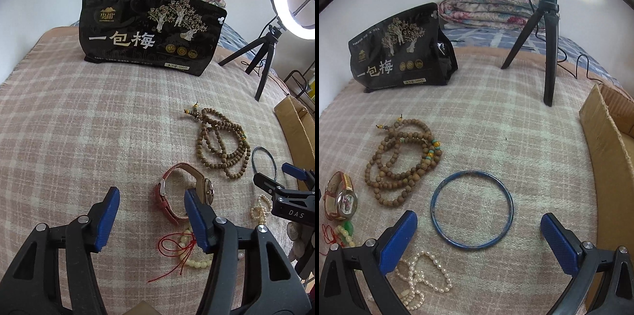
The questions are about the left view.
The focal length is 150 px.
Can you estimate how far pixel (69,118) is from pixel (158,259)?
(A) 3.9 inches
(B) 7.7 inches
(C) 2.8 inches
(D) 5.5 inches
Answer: (B)
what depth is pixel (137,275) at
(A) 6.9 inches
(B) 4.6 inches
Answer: (B)
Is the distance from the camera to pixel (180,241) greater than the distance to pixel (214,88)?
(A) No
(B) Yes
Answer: (A)
